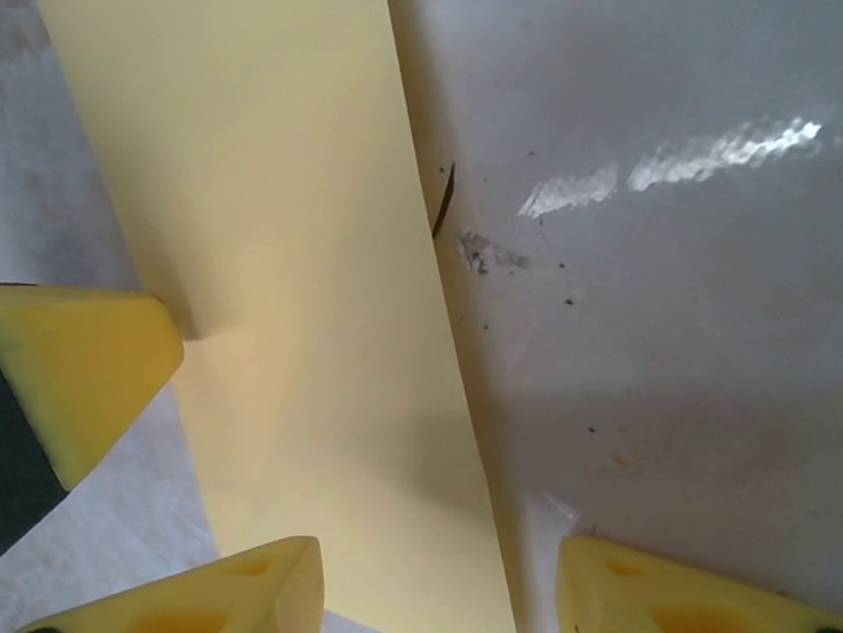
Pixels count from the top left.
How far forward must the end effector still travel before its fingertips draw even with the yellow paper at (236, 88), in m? 0.048
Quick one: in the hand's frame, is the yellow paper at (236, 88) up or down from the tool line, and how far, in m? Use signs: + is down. -0.065
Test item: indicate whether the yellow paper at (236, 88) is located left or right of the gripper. left
